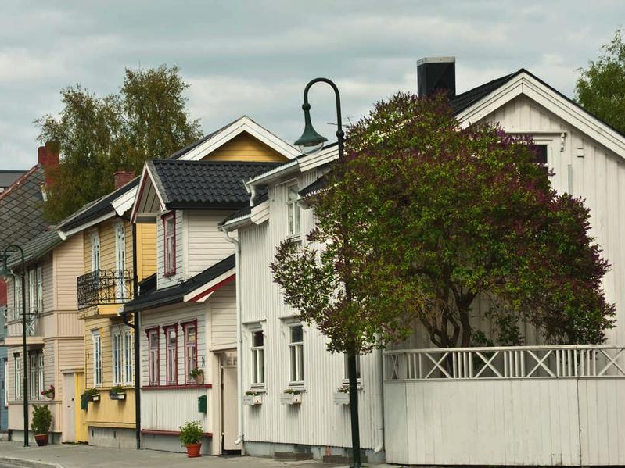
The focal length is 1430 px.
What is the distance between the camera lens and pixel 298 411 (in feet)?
92.4

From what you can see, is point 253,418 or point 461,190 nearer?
point 461,190

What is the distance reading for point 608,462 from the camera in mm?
22360

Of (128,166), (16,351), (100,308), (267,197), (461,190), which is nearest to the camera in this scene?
(461,190)

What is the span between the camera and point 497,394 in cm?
2277

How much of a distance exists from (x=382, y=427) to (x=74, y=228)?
20.5m

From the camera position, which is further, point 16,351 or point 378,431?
point 16,351

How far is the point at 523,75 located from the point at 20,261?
88.0 feet

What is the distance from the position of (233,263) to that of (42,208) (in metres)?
32.2

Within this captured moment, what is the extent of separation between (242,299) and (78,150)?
31128 mm

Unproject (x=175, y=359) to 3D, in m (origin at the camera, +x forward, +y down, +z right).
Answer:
(34.72, 3.06, -3.33)

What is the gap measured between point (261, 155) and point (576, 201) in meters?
16.9

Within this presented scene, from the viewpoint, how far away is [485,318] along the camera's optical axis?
2452cm

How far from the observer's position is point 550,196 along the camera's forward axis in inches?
896

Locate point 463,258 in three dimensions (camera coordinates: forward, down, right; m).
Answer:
(22.81, 0.39, 2.41)

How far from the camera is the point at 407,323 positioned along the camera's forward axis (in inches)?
913

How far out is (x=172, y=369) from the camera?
1378 inches

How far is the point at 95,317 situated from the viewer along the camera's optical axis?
3929 cm

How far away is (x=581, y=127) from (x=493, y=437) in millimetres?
6009

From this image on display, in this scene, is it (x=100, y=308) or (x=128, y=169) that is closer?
(x=100, y=308)

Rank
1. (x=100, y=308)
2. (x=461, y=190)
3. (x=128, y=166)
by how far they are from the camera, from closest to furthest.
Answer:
(x=461, y=190) → (x=100, y=308) → (x=128, y=166)

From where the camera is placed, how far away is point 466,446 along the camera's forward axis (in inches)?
903

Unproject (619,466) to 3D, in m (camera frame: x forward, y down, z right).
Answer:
(22.49, 3.65, 4.82)
